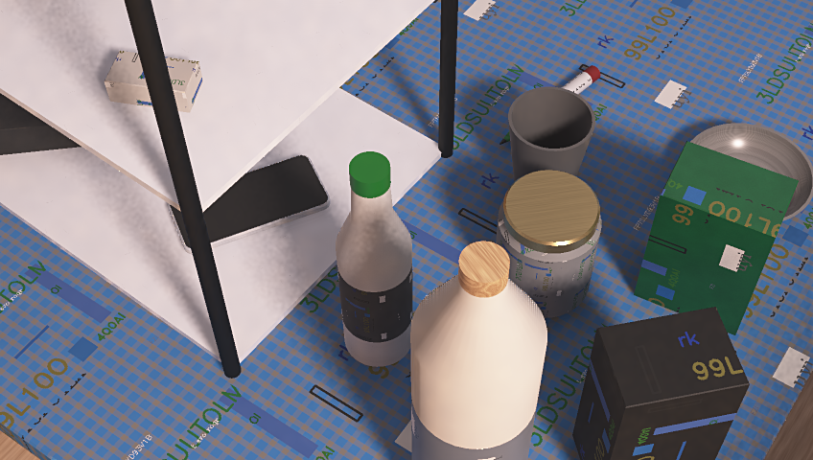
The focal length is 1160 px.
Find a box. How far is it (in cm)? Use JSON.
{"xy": [712, 234], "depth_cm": 92.8}
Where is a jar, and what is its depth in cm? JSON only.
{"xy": [550, 238], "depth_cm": 94.0}
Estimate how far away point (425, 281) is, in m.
1.05
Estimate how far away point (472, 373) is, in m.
0.71
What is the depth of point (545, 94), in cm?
106.6
